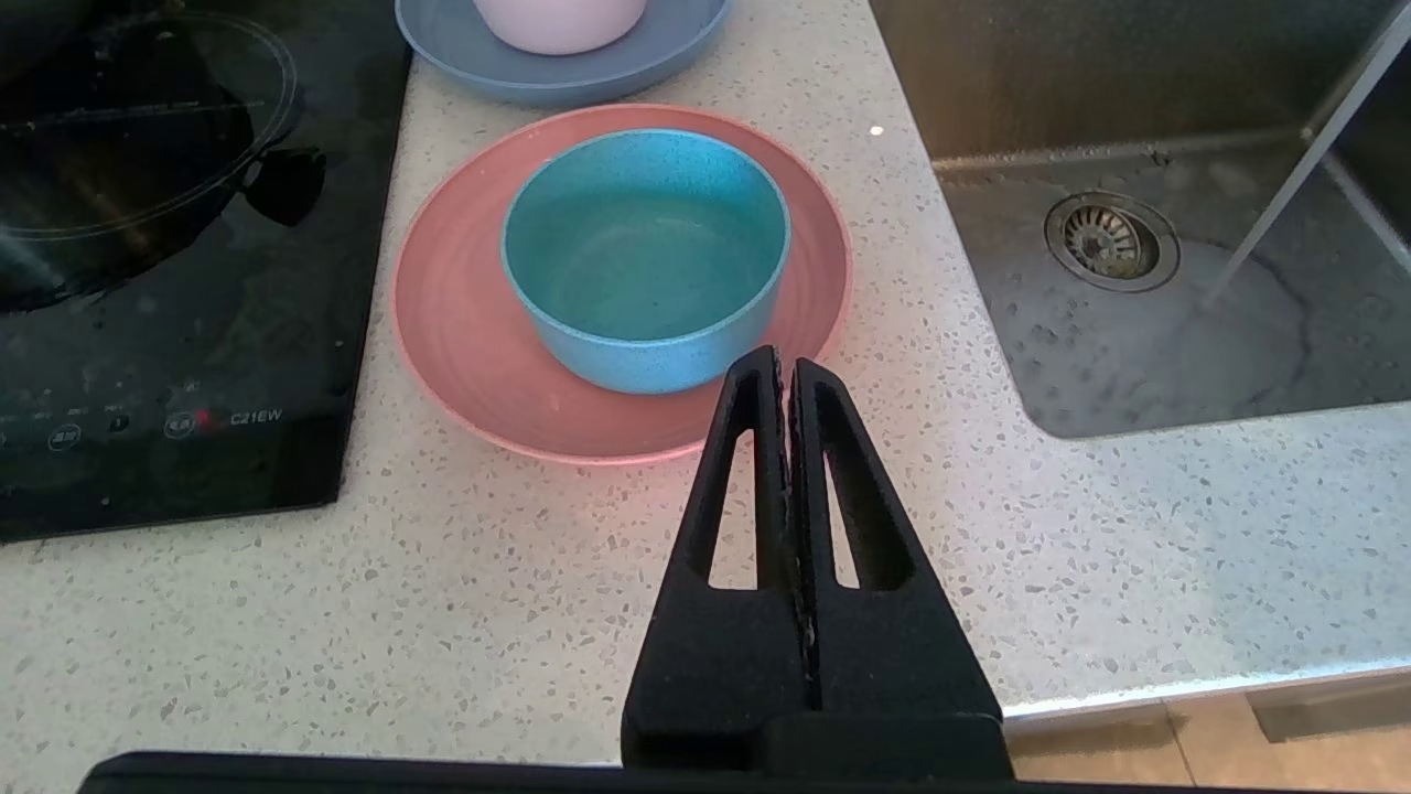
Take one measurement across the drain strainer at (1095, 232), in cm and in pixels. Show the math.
Physical span ≈ 11.1 cm
Endpoints: (1051, 210), (1173, 271)
Apparent span = √((1173 - 1051)² + (271 - 210)²) = 136 px
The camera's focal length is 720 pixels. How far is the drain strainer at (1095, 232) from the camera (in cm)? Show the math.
Depth = focal length × physical span / apparent span = 720 × 11.1 / 136 = 58.8 cm
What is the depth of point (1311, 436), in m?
0.291
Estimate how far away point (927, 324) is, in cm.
31.9
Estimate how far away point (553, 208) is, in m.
0.294
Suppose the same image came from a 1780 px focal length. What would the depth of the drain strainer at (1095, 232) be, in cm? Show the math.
Depth = focal length × physical span / apparent span = 1780 × 11.1 / 136 = 145.3 cm
